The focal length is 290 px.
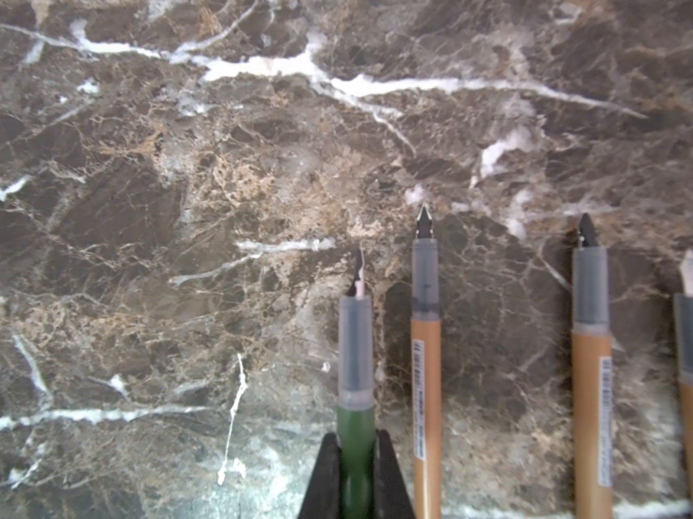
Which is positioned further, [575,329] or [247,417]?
[247,417]

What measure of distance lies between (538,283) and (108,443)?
210 millimetres

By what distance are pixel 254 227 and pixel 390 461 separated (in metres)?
0.10

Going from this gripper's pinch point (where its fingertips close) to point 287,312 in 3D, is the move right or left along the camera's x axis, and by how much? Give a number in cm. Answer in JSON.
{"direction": "left", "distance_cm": 2.8}

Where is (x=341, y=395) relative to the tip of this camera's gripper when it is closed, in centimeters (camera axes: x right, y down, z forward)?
(-0.2, -1.1, -0.5)

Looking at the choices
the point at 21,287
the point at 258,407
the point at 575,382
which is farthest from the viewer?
the point at 21,287

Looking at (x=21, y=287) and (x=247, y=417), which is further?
(x=21, y=287)

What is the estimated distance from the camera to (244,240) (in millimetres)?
139

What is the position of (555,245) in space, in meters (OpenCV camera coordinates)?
(0.087, -0.006, 0.119)

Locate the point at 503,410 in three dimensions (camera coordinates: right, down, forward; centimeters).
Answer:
(6.4, 5.8, 11.8)

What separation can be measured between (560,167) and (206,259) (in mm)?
162

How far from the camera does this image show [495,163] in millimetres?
124

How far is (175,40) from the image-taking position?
151 millimetres

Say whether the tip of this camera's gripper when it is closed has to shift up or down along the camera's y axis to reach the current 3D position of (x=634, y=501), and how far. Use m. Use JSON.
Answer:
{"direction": "down", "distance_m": 0.037}

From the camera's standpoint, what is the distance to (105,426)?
144mm

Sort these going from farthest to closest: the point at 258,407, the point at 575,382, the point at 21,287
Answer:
the point at 21,287 → the point at 258,407 → the point at 575,382

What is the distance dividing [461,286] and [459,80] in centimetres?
8.6

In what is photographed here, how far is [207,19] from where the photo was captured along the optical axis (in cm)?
14.9

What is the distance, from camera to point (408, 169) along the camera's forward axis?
13.0 centimetres

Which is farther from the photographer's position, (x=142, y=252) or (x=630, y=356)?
(x=142, y=252)

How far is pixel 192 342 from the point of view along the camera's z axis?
0.459 feet

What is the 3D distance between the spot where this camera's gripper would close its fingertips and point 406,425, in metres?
0.04

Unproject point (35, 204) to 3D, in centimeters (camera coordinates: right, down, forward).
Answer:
(-16.5, -2.8, 15.8)

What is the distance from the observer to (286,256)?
13.6cm

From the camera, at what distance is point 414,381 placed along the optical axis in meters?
0.12

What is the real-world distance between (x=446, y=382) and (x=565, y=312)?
5.5cm

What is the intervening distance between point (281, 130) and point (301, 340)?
3.65 inches
